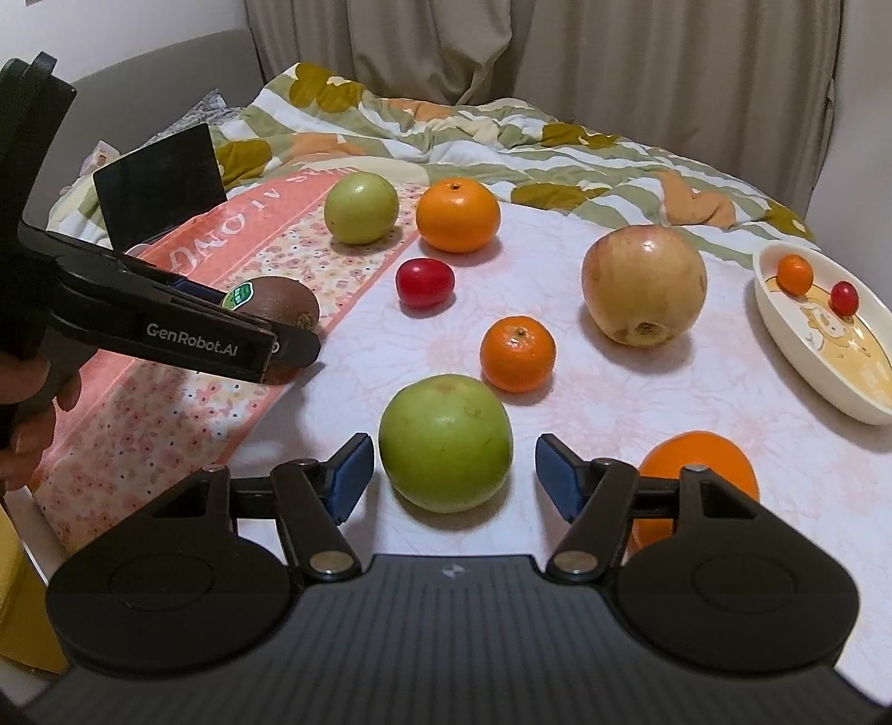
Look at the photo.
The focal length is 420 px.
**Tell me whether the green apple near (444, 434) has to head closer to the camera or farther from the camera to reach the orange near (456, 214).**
farther

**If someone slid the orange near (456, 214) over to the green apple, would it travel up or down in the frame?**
down

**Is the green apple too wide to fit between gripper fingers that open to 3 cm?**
yes

